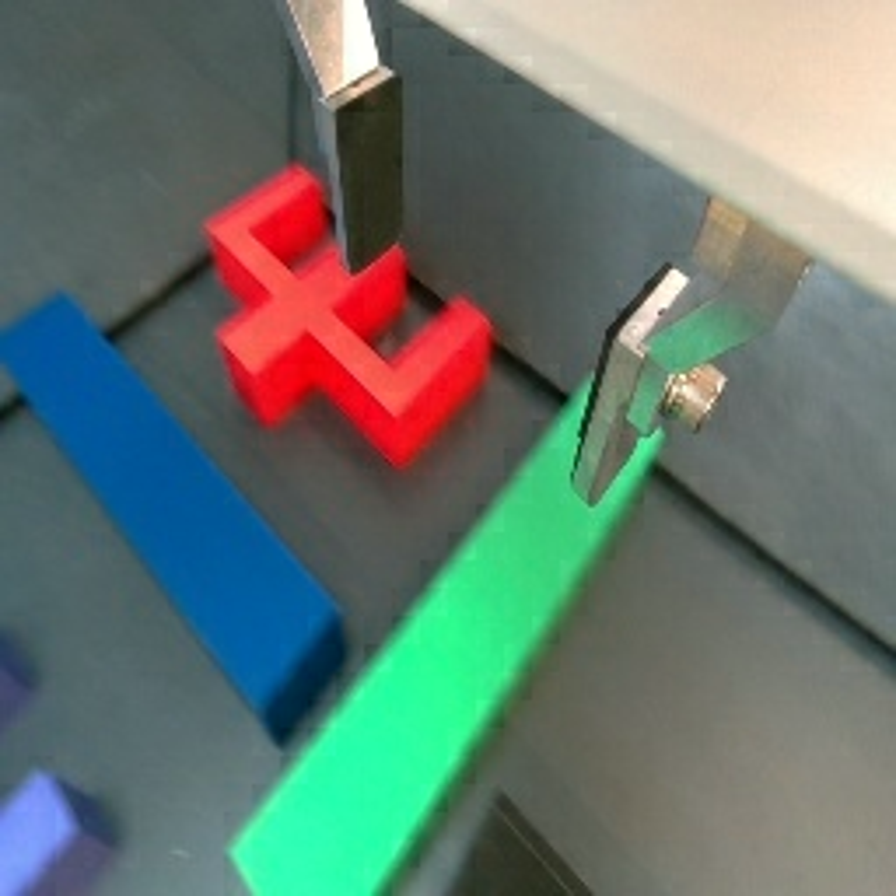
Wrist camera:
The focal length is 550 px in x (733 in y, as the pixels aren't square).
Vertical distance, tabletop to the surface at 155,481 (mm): 37
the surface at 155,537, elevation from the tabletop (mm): 37
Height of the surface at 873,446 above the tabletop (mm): 44
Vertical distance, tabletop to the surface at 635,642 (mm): 0
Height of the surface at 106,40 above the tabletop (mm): 82
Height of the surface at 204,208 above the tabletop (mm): 19
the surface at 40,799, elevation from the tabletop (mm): 30
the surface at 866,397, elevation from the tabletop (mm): 53
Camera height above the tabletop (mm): 218
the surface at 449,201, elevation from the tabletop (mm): 36
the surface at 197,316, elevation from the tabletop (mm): 0
